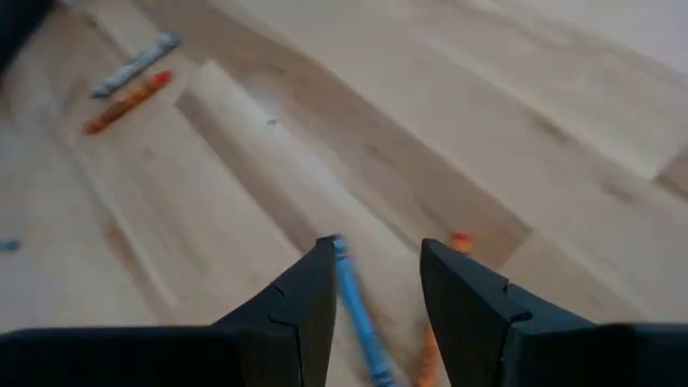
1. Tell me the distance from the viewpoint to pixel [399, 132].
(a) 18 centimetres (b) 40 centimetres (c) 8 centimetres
(a) 18 centimetres
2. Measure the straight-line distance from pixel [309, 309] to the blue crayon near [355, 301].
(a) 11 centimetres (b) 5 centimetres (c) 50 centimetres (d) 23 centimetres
(a) 11 centimetres
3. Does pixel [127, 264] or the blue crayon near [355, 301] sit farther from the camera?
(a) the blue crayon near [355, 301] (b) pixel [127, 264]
(b) pixel [127, 264]
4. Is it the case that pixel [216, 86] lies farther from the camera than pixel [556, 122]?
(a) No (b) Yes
(b) Yes
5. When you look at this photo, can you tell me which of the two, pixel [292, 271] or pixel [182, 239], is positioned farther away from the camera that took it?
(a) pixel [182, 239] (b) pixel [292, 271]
(a) pixel [182, 239]
